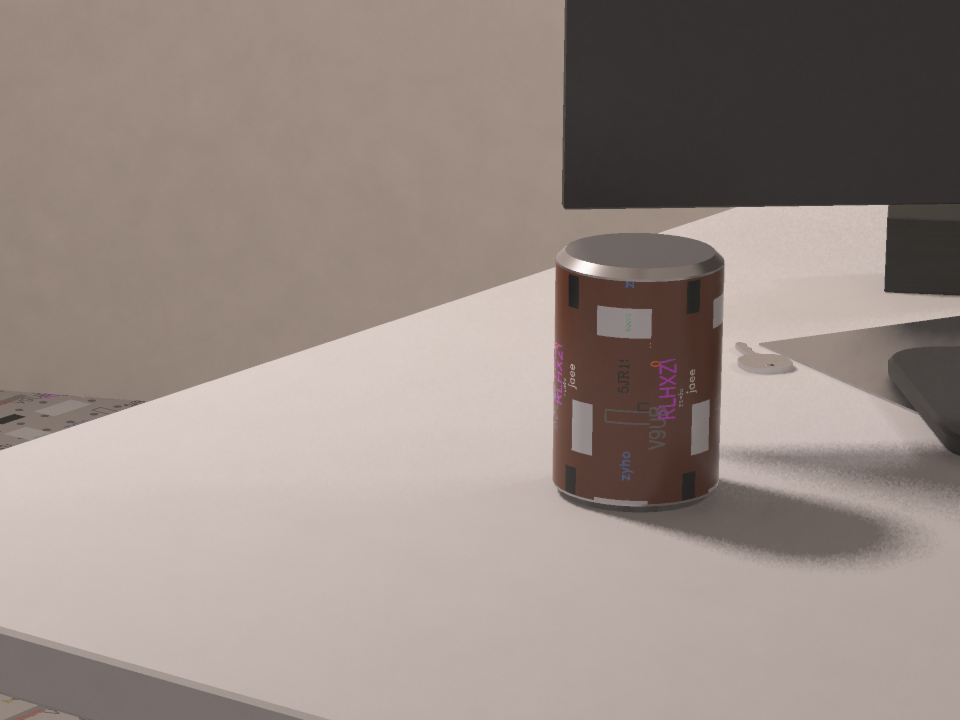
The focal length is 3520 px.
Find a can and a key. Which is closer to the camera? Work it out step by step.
Can: pixel (637, 371), depth: about 151.7 cm
Key: pixel (762, 361), depth: about 176.8 cm
Compare the depths: 151.7 < 176.8
Answer: can
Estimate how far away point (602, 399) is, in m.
1.524
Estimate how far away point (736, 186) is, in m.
1.644
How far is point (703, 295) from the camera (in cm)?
151.9
